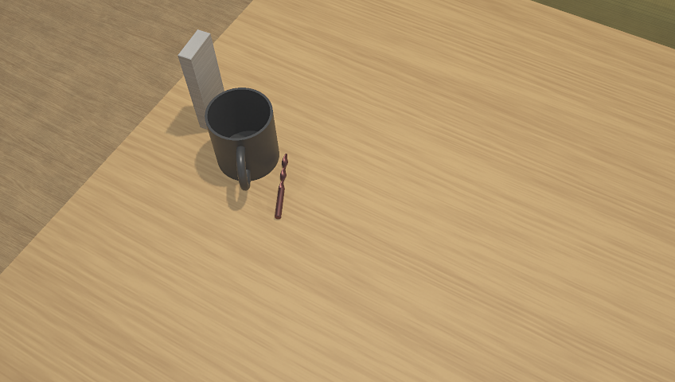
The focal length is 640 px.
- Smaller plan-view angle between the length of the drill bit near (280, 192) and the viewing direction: 5°
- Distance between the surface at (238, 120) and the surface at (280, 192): 11.1 cm
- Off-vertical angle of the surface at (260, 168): 0°
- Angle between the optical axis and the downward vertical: 33°
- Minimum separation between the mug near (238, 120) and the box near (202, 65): 2.4 cm
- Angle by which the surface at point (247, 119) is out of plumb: 0°
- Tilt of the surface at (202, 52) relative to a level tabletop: 89°
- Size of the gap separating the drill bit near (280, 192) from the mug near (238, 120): 0.6 cm
